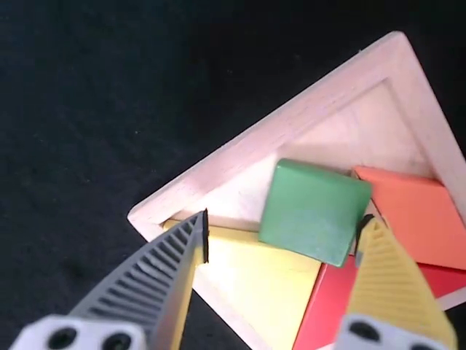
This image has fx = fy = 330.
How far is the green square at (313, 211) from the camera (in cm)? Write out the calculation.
Actual span ≈ 3.7 cm
Edges: (267, 197), (356, 225)
Apparent span = √((356 - 267)² + (225 - 197)²) = 93 px
Depth = focal length · actual span / apparent span = 330 · 3.7 / 93 = 13.1 cm
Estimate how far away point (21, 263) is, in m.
0.16
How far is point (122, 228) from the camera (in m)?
0.15
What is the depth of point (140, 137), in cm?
13.8
